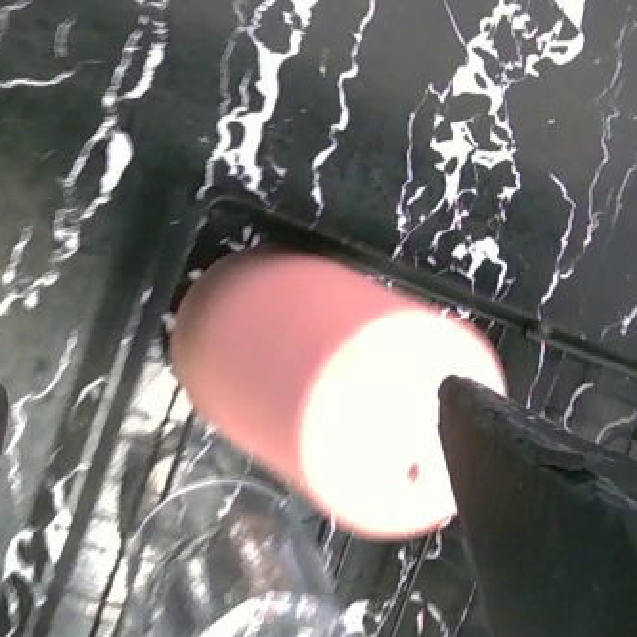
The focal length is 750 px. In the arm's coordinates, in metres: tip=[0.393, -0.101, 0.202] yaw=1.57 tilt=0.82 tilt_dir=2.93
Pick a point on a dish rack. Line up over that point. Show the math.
Dish rack: at (131, 440)
Going straight down, the gripper lands at: (137, 307)
Gap right in the image ≈ -0.003 m
Gap up in the image ≈ -0.061 m
Image right, in the arm's axes = (cos(yaw), sin(yaw)) = (cos(1.57), sin(1.57)) = (0.001, 1.000)
Image up, in the arm's axes = (-sin(yaw), cos(yaw)) = (-1.000, 0.001)
Move = gap right × image right + gap up × image up = -0.003 × (0.001, 1.000) + (-0.061) × (-1.000, 0.001) = (0.061, -0.003) m
Target = tip + move = (0.393, -0.101) + (0.061, -0.003) = (0.454, -0.104) m
Length of the move = √(0.061² + (-0.003)²) = 0.061 m
Lined up already (within 0.02 m)? 0.061 ≥ 0.02, so no
